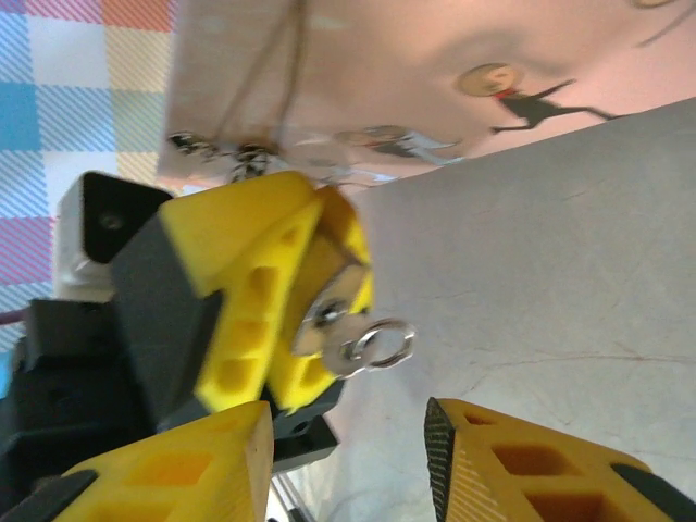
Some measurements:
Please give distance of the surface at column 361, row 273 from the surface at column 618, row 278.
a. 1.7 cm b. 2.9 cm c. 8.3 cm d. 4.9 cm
c
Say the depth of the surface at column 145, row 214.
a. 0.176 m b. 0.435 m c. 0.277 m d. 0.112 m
a
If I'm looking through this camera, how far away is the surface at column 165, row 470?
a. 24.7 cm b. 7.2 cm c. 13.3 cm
b
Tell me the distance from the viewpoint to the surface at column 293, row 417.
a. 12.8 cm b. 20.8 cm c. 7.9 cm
a
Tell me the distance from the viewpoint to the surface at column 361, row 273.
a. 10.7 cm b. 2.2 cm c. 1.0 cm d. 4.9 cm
a
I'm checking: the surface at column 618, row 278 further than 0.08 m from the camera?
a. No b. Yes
b
